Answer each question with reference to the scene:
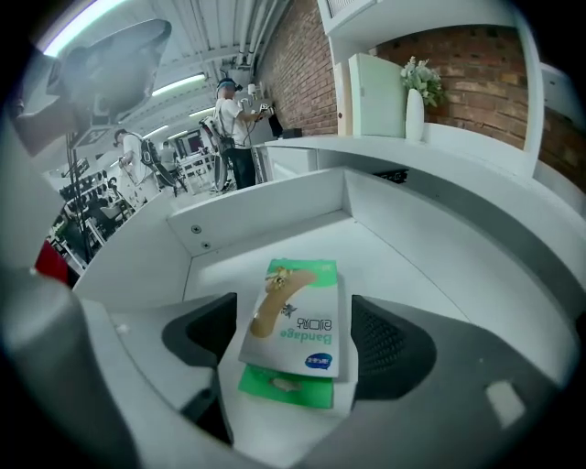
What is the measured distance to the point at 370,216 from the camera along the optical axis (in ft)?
0.660

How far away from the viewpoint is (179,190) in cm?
327.0

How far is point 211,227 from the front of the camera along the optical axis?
191mm

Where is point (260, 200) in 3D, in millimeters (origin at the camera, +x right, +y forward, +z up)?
(-48, 199, 48)

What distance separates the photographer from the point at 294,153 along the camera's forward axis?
10.52 inches

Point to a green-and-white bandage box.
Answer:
(298, 321)

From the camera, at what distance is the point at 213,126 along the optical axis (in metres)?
1.076

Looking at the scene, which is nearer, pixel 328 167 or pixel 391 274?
pixel 391 274

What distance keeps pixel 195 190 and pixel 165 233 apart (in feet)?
12.652

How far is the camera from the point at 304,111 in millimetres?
1196

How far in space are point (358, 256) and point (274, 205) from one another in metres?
0.142

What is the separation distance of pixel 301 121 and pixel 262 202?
5.450 ft

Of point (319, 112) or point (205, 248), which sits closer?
point (205, 248)

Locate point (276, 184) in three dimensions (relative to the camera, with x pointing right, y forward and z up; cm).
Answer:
(-2.4, 19.7, 7.0)

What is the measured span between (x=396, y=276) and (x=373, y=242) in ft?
0.199

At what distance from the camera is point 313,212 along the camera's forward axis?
244 mm

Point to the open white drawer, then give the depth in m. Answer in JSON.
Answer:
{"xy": [403, 267], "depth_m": 0.148}

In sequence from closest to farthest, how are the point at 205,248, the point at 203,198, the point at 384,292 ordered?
the point at 384,292 < the point at 205,248 < the point at 203,198

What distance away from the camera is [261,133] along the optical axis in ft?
6.012
